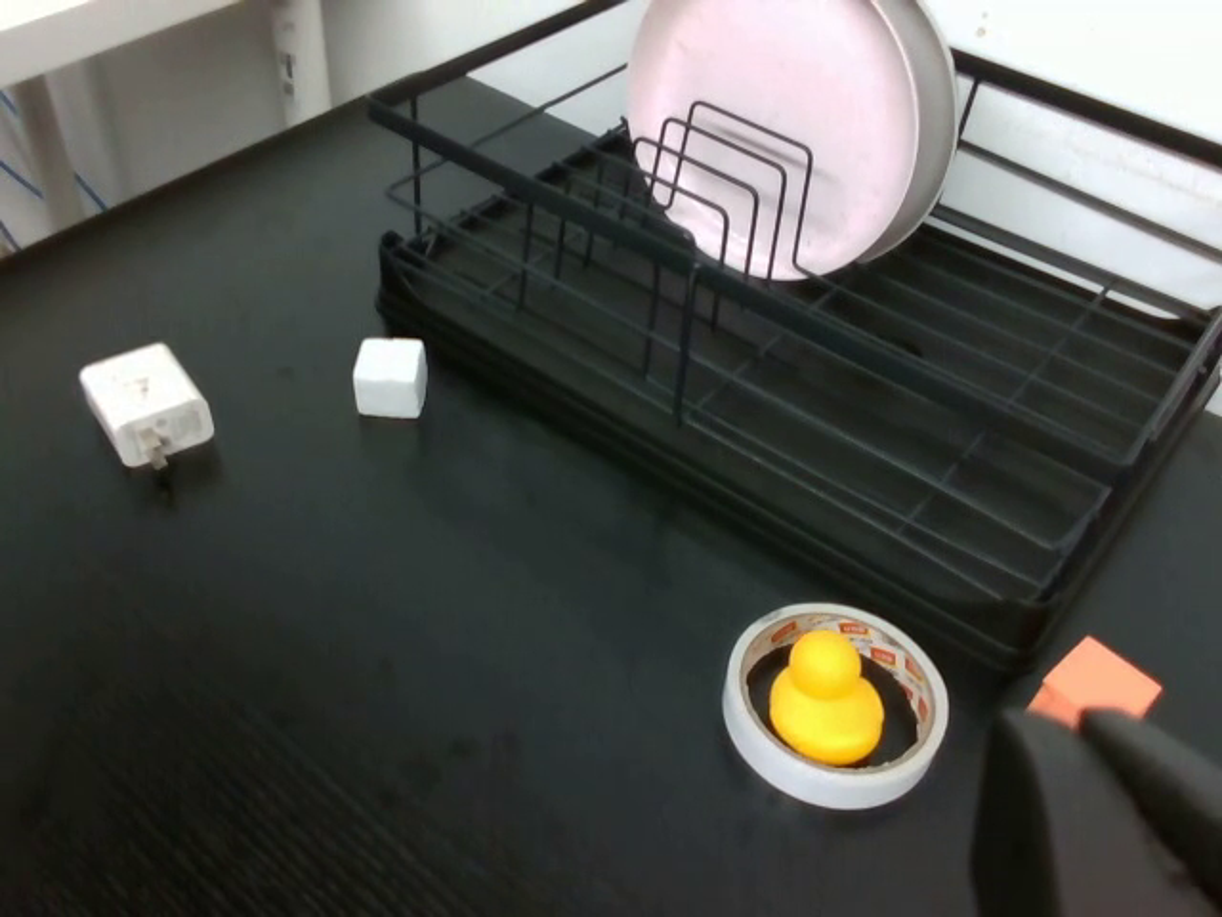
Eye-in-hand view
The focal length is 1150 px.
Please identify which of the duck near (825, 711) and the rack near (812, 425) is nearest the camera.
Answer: the duck
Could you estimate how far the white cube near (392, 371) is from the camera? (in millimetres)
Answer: 625 millimetres
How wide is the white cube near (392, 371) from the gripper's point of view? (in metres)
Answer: 0.039 metres
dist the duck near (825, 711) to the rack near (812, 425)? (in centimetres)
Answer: 20.2 centimetres
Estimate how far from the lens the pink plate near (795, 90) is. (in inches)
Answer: 27.1 inches
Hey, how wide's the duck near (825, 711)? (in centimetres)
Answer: 4.7 centimetres
